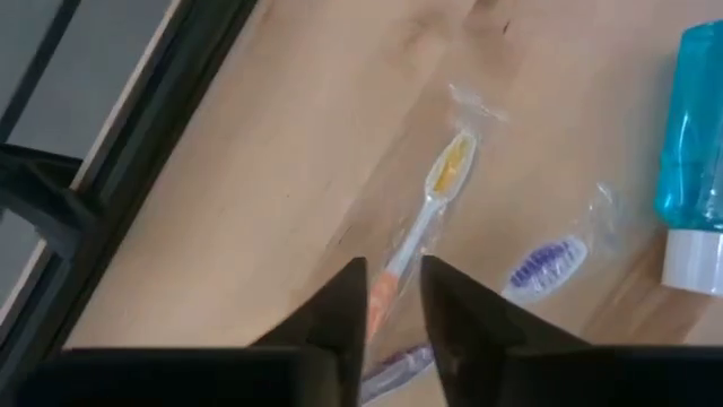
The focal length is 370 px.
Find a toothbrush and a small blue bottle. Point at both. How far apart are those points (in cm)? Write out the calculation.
Toothbrush: pixel (453, 164), depth ≈ 15.0 cm
Small blue bottle: pixel (689, 198), depth ≈ 12.1 cm
Difference in the image plane ≈ 7.3 cm
Depth difference = 15.0 − 12.1 = 2.9 cm
Straight-line distance = √(difference in the image plane² + depth difference²) = √(7.3² + 2.9²) = 7.9 cm
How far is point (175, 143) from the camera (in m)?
0.180
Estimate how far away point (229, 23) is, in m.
0.172
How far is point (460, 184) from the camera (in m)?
0.149
